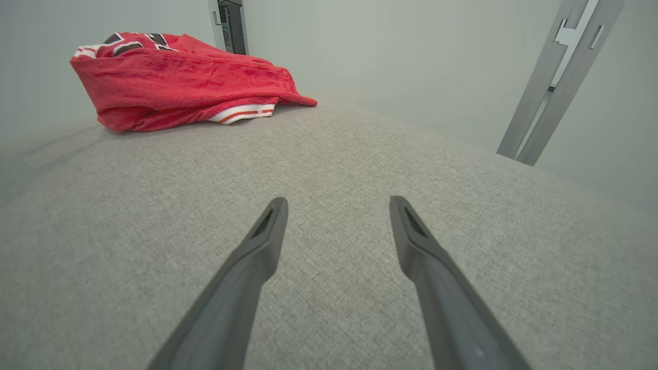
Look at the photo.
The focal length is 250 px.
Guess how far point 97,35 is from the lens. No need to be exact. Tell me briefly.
The distance from the camera to point 97,35 is 59 cm.
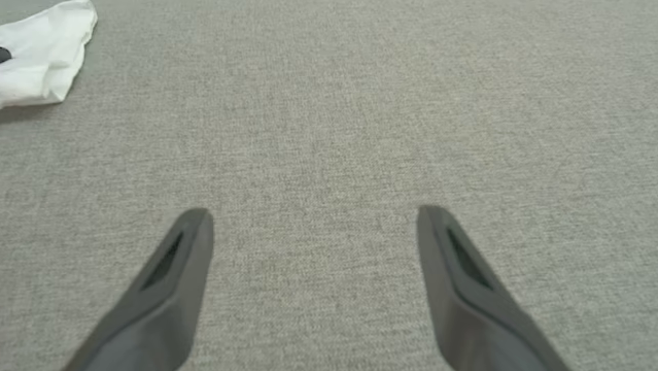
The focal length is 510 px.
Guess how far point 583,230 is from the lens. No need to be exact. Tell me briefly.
The distance from the camera to point 583,230 is 19 cm.
